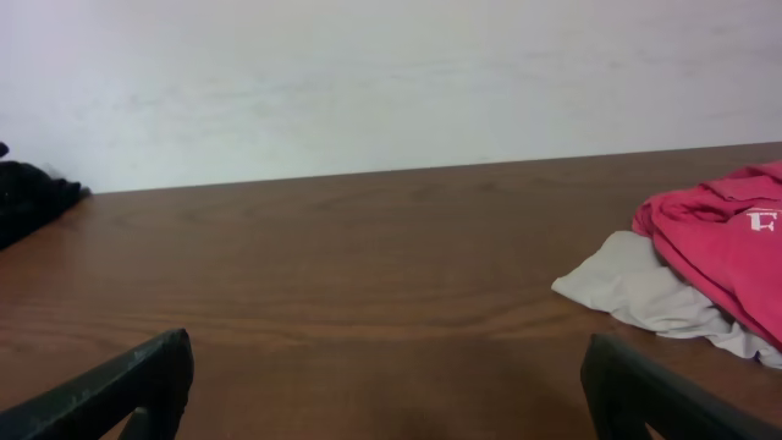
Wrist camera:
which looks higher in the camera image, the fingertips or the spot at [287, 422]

the fingertips

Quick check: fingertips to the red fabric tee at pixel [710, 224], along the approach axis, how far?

22.9 centimeters

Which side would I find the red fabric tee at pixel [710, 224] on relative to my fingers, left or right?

right

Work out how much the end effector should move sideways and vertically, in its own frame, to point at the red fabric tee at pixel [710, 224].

27.0 centimeters to the right and 7.1 centimeters down

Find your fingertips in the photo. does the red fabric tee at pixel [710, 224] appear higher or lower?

higher

